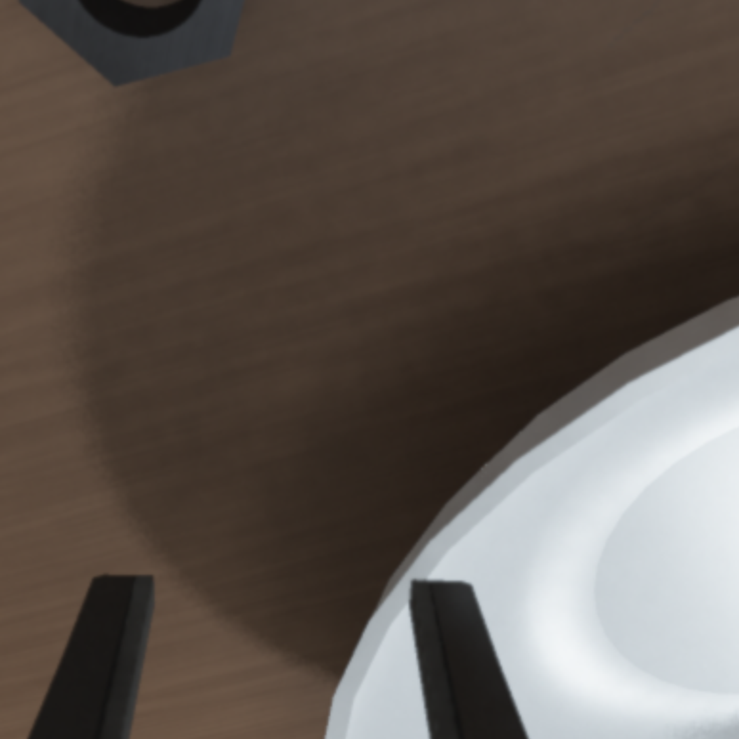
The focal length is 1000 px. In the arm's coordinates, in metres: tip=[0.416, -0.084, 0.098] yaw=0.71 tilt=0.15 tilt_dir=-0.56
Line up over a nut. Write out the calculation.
Nut: pixel (105, 16)
Going straight down, the gripper lands at: (271, 338)
Gap right in the picture: about -0.020 m
Gap up in the picture: about 0.054 m
Picture right, in the arm's axes = (cos(yaw), sin(yaw)) = (cos(0.71), sin(0.71)) = (0.758, 0.652)
Picture up, in the arm's axes = (-sin(yaw), cos(yaw)) = (-0.652, 0.758)
Move = gap right * picture right + gap up * picture up = -0.020 * (0.758, 0.652) + 0.054 * (-0.652, 0.758) = (-0.050, 0.028) m
New position = tip + move = (0.416, -0.084) + (-0.050, 0.028) = (0.366, -0.056) m
Distance to move = sqrt((-0.050)^2 + 0.028^2) = 0.057 m
Lined up before moving (within 0.02 m)? 0.057 >= 0.02, so no
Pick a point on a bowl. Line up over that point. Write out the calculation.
Bowl: pixel (678, 547)
Going straight down, the gripper lands at: (271, 338)
Gap right in the picture: about 0.074 m
Gap up in the picture: about -0.044 m
Picture right, in the arm's axes = (cos(yaw), sin(yaw)) = (cos(0.71), sin(0.71)) = (0.758, 0.652)
Picture up, in the arm's axes = (-sin(yaw), cos(yaw)) = (-0.652, 0.758)
Move = gap right * picture right + gap up * picture up = 0.074 * (0.758, 0.652) + (-0.044) * (-0.652, 0.758) = (0.085, 0.015) m
New position = tip + move = (0.416, -0.084) + (0.085, 0.015) = (0.501, -0.069) m
Distance to move = sqrt(0.085^2 + 0.015^2) = 0.086 m
Lined up before moving (within 0.02 m)? 0.086 >= 0.02, so no
